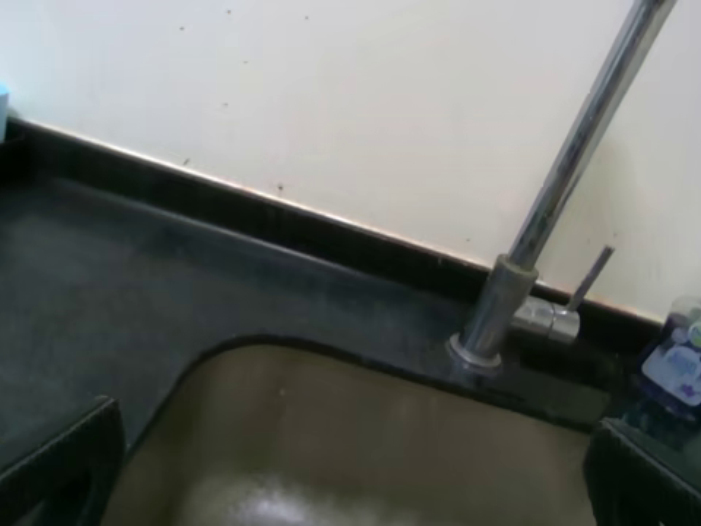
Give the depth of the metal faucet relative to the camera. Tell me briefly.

The camera is 40.3cm from the metal faucet.

